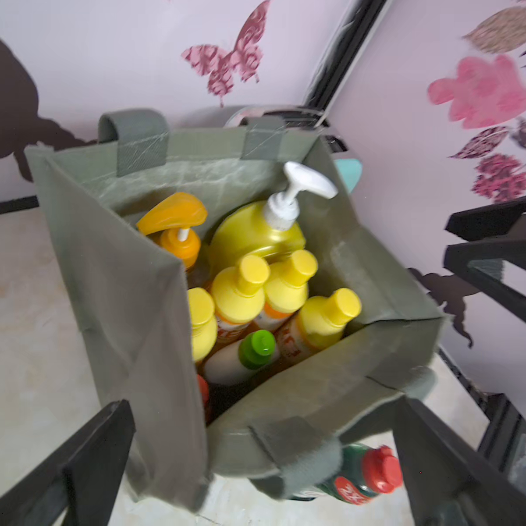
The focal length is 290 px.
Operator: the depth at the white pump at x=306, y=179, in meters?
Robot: 0.279 meters
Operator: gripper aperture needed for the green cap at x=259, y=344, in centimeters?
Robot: 4.1 centimeters
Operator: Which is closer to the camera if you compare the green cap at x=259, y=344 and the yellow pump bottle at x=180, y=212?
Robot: the yellow pump bottle
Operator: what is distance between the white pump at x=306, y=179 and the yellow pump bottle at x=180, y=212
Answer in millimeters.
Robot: 121 millimeters
